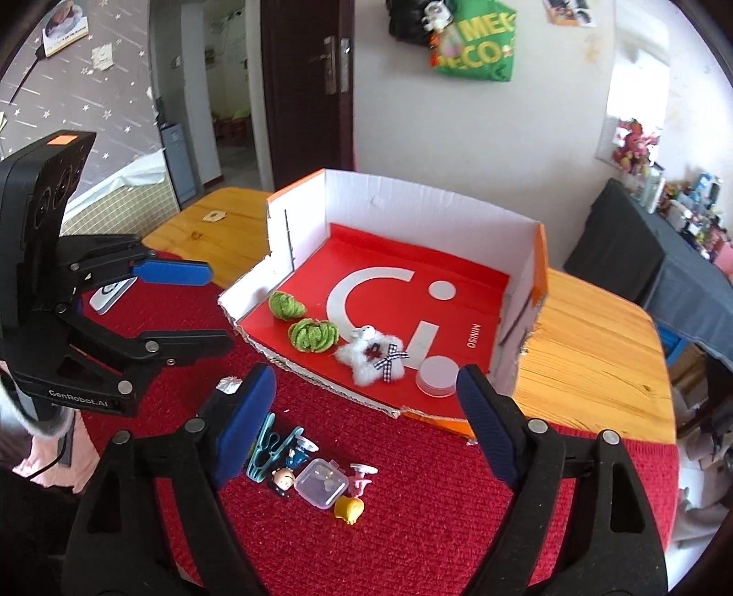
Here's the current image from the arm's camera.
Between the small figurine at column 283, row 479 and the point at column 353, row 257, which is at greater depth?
The point at column 353, row 257
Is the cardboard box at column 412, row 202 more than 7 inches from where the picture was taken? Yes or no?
Yes
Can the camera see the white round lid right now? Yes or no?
Yes
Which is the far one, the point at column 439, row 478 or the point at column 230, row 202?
The point at column 230, row 202
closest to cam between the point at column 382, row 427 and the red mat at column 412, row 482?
The red mat at column 412, row 482
